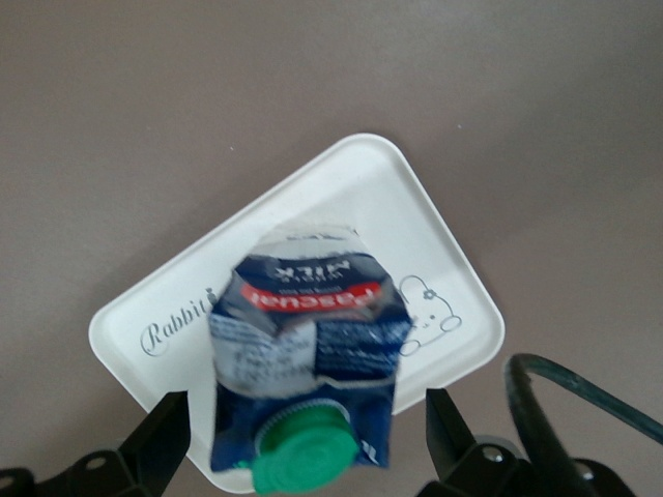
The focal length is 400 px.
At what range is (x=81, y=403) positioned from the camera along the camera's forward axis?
1.200ft

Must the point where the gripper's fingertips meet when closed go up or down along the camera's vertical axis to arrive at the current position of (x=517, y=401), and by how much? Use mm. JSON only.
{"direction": "up", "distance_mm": 17}

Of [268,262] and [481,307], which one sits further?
[481,307]

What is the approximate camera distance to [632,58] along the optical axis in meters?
0.285

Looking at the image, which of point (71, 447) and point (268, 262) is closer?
point (268, 262)

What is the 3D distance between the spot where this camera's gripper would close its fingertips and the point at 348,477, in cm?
27.0

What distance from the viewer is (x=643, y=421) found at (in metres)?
0.357

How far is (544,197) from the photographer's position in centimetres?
31.1

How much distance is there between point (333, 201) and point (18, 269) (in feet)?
0.894

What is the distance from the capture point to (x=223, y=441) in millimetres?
143

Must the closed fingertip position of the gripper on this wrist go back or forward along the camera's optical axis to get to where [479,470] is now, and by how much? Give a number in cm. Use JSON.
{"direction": "back", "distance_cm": 6.7}

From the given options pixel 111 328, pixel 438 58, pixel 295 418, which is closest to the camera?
pixel 295 418

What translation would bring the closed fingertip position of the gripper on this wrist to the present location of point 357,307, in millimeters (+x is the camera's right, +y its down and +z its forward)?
(20, -37, -4)

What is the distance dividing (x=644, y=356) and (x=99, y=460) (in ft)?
1.341

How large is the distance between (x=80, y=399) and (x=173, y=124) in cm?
26.5

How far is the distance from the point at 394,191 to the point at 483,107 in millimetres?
89

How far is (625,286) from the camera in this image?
32.7 cm

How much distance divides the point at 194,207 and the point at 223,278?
0.061 m

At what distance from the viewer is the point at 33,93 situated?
300 mm

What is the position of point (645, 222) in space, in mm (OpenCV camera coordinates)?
(247, -22, 314)

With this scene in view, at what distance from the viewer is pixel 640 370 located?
0.346 metres

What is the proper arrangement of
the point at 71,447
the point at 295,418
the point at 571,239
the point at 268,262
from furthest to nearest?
the point at 71,447 > the point at 571,239 > the point at 268,262 > the point at 295,418

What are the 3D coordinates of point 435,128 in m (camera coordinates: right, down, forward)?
(0.076, -0.091, 0.300)

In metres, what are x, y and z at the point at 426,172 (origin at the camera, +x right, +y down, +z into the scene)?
(0.071, -0.060, 0.309)

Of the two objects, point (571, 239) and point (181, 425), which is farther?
point (571, 239)

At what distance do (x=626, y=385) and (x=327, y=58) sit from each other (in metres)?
0.373

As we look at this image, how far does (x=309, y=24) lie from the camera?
0.285 meters
